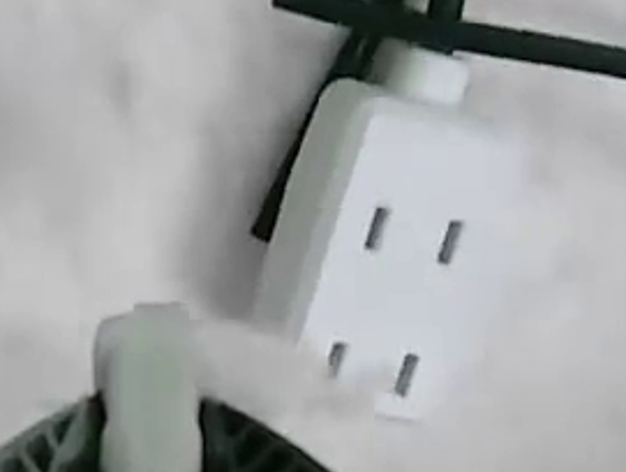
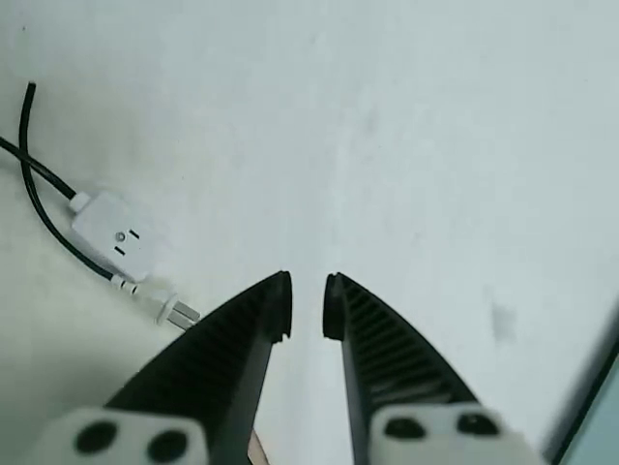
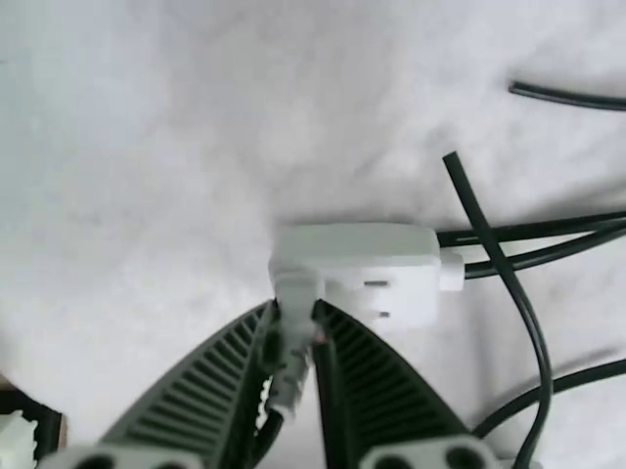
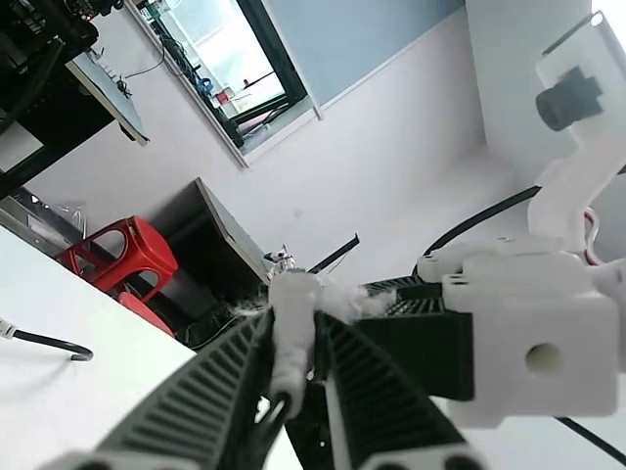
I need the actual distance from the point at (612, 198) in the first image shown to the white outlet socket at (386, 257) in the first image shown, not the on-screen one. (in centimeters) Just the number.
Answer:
4.4
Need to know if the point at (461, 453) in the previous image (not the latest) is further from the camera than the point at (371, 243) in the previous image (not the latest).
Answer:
No
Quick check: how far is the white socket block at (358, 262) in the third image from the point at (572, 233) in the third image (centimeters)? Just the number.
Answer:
5.5
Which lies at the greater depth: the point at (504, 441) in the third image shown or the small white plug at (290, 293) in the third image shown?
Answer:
point at (504, 441) in the third image shown
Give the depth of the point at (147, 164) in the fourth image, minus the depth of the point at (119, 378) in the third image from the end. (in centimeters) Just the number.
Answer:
181.3
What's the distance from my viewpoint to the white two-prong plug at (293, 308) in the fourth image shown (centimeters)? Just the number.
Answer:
12.3
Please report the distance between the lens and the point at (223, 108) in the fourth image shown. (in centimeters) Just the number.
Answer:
218.3
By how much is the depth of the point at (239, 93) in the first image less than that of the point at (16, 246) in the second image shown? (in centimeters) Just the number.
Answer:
7.1
